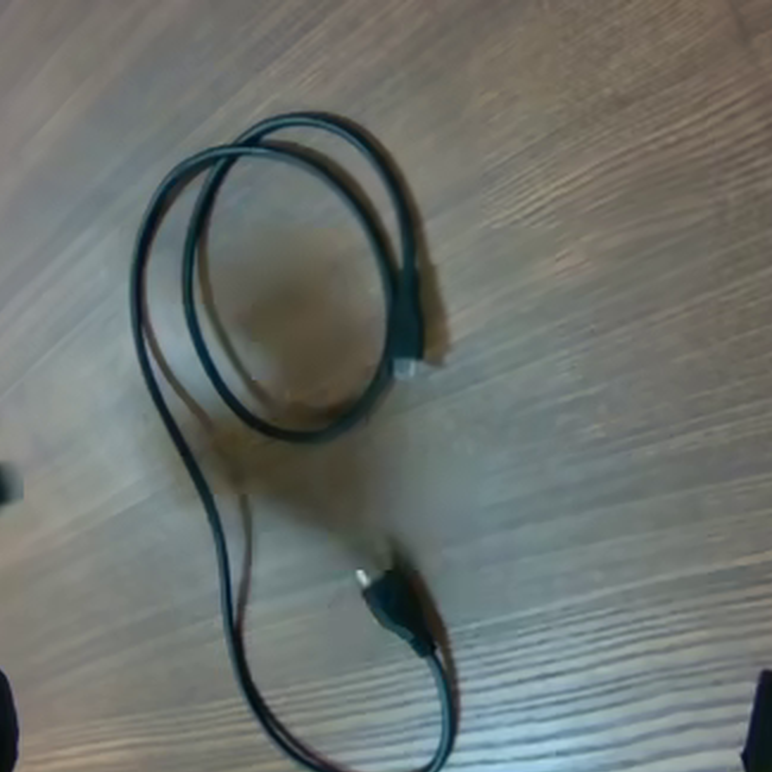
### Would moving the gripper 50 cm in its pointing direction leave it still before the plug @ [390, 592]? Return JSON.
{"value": false}

